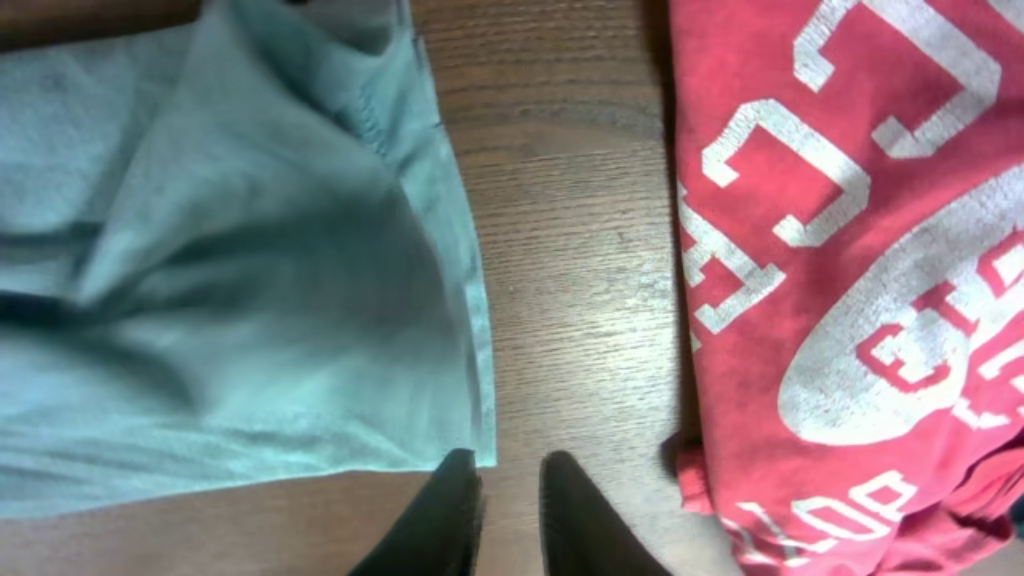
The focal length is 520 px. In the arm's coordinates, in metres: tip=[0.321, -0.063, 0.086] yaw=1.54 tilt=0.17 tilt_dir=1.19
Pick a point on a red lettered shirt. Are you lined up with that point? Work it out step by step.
Red lettered shirt: at (852, 128)
Going straight down, the gripper lands at: (466, 268)
Gap right in the image ≈ 0.109 m
Gap up in the image ≈ 0.047 m
Image right, in the arm's axes = (cos(yaw), sin(yaw)) = (cos(1.54), sin(1.54)) = (0.031, 1.000)
Image up, in the arm's axes = (-sin(yaw), cos(yaw)) = (-1.000, 0.031)
Move = gap right × image right + gap up × image up = 0.109 × (0.031, 1.000) + 0.047 × (-1.000, 0.031) = (-0.044, 0.110) m
Goal = tip + move = (0.321, -0.063) + (-0.044, 0.110) = (0.277, 0.047) m
Length of the move = √((-0.044)² + 0.110²) = 0.118 m
Lined up (within 0.02 m)? 0.118 ≥ 0.02, so no
